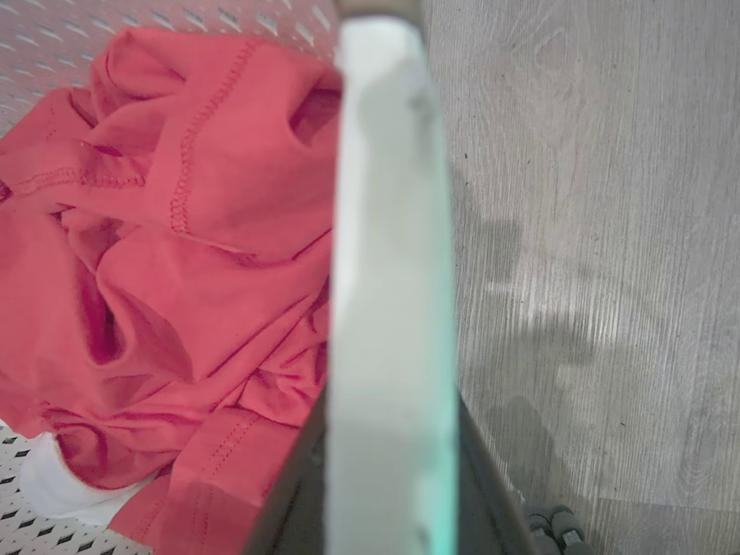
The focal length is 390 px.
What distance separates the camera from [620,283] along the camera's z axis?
0.334m

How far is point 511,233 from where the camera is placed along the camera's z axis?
0.350 meters

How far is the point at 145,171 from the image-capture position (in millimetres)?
136

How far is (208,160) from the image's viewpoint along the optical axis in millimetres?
109

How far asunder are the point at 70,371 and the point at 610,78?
1.413ft

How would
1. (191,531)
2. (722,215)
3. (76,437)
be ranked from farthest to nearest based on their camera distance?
1. (722,215)
2. (76,437)
3. (191,531)

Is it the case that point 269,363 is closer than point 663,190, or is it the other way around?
point 269,363

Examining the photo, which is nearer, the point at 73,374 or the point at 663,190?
the point at 73,374

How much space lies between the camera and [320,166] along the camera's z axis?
0.114 meters

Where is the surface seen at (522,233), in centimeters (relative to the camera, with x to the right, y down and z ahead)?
(13.7, -4.0, 34.8)

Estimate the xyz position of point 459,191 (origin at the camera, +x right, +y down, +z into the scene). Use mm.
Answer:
(82, -80, 359)

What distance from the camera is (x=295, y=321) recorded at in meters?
0.143

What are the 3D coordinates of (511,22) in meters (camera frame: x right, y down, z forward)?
(0.129, -0.234, 0.348)

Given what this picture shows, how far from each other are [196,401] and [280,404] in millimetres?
33

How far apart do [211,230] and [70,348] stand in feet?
0.265

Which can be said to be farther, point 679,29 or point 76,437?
point 679,29

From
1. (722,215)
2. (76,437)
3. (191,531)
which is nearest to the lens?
(191,531)

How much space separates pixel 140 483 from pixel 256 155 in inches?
6.00

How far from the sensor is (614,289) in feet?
1.099

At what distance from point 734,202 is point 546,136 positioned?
0.552ft

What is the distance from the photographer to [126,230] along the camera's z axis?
0.144 m

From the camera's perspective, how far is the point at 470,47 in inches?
14.01

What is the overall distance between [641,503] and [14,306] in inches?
18.03
